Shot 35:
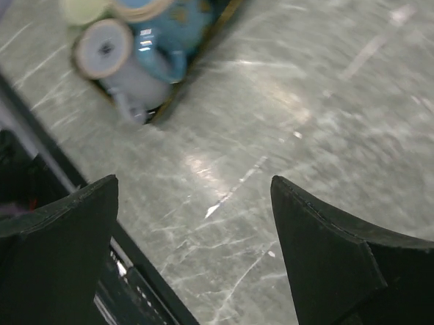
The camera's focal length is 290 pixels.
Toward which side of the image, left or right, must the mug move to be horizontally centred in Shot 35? Right.
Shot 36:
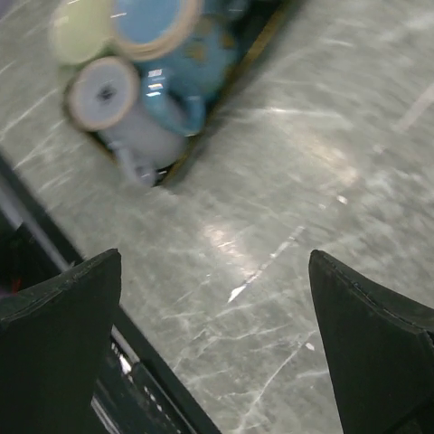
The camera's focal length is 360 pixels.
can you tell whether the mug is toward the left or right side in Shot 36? Left.
